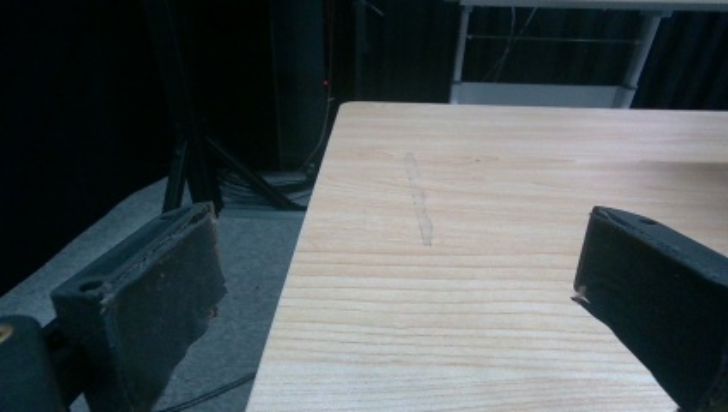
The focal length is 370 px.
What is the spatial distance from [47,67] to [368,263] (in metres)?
1.070

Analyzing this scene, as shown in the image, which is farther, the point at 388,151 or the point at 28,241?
the point at 28,241

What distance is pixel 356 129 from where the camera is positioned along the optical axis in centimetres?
40.8

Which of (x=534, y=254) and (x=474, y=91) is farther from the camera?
(x=474, y=91)

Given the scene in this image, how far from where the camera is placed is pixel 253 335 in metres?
0.826

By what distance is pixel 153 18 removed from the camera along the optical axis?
842 mm

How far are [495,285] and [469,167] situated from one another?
0.494 feet

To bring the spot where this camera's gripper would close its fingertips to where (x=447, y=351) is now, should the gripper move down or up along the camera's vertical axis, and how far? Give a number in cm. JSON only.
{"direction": "down", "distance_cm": 5.9}

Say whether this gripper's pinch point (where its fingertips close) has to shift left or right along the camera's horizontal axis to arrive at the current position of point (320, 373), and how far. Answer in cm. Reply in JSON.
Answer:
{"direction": "left", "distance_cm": 2.8}

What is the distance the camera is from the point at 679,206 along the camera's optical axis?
0.279 metres

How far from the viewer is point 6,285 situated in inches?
33.46

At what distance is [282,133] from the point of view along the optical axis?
1319 millimetres

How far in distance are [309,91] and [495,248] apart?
1.124 metres

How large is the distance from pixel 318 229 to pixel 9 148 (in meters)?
0.962

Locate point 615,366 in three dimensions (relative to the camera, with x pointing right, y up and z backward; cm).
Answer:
(11.1, -7.1, -16.3)

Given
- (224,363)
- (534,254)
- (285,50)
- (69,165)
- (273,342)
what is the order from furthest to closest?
(285,50) → (69,165) → (224,363) → (534,254) → (273,342)

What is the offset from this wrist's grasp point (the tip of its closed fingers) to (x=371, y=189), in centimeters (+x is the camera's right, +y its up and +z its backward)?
(-0.4, 2.1, -18.2)

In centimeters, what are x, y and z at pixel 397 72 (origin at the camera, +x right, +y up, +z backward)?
(11.4, 45.7, -127.6)

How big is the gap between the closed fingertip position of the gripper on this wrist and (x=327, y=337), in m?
0.087

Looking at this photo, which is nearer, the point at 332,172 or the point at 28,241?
the point at 332,172

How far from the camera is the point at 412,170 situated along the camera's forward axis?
0.326m

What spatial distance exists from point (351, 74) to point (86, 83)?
73.4 cm

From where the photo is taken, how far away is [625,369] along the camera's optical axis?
16.1 cm

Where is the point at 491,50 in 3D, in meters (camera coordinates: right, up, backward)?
(0.429, 0.524, -1.248)

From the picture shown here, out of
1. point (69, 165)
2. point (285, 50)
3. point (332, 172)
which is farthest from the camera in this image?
point (285, 50)

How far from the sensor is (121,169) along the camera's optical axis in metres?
1.129

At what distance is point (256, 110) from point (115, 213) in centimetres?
54.4
